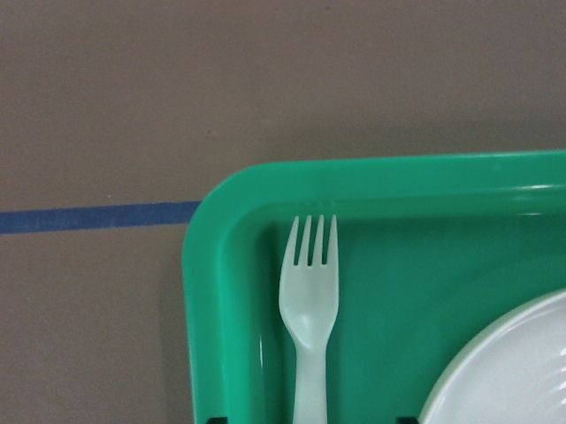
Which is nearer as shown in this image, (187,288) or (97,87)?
(187,288)

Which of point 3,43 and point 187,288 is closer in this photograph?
point 187,288

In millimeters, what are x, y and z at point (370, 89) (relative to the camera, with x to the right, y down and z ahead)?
(41, -59, 194)

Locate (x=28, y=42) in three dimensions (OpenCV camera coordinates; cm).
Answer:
(-12.1, -8.2, 19.5)

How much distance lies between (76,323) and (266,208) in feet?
0.39

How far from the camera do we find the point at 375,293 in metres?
0.19

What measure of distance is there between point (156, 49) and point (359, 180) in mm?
116

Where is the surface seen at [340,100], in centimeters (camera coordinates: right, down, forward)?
(2.7, -5.4, 19.4)

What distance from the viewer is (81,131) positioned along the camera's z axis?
19.7 centimetres

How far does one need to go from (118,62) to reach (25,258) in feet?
0.35

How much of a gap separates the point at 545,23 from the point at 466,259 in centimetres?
11.7

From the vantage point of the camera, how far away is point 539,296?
183 millimetres

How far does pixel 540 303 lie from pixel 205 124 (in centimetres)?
17.1

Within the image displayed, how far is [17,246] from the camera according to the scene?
0.20m

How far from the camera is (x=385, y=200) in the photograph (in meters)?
0.16

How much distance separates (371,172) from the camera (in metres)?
0.15

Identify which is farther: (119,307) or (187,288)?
(119,307)

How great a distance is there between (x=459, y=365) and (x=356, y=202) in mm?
89

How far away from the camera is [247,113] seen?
19.5 centimetres

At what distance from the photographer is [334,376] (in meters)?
0.19

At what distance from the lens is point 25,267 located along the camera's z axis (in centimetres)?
20.1
